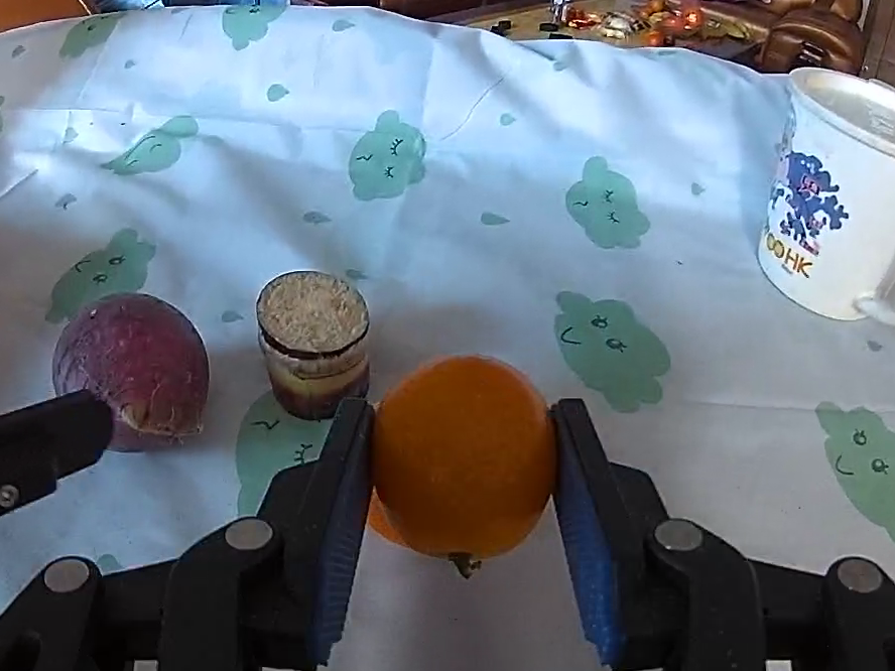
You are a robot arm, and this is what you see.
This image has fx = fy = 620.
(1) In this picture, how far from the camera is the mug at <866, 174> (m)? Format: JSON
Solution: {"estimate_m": 0.211}
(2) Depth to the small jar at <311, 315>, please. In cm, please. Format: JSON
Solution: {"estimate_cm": 19.0}
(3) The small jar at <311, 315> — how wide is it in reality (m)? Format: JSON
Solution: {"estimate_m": 0.032}
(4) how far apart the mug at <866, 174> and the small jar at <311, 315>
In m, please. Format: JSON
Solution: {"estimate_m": 0.220}
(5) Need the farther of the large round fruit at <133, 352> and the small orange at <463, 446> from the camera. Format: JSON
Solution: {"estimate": "large round fruit"}
